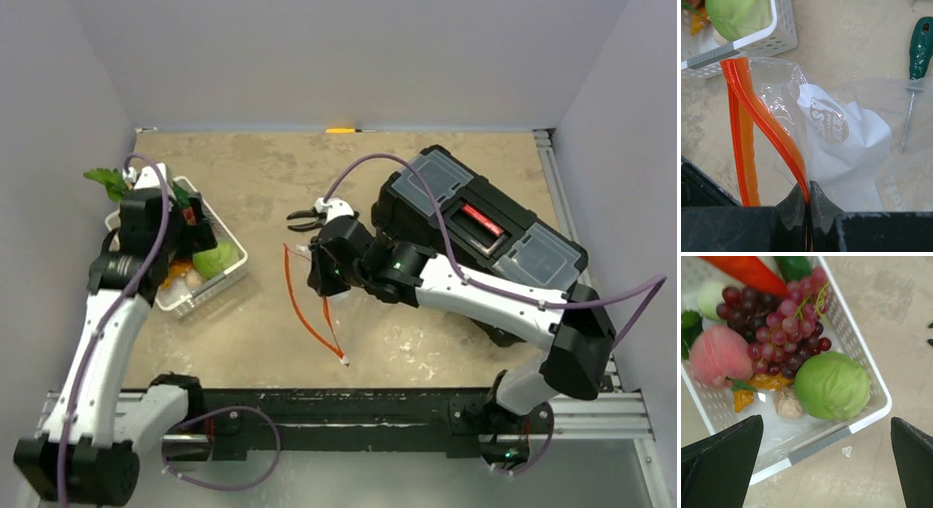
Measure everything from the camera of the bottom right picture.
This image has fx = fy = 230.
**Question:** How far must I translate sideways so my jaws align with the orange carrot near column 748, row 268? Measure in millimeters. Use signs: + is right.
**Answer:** -94

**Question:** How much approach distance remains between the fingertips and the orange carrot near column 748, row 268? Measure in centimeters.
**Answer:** 18.8

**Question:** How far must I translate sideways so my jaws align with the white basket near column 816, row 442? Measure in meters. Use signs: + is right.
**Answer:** -0.017

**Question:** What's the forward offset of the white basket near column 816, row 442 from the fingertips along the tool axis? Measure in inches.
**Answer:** 1.9

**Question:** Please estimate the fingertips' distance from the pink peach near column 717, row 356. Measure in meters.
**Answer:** 0.171

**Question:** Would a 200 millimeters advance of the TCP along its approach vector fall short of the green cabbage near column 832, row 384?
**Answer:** No

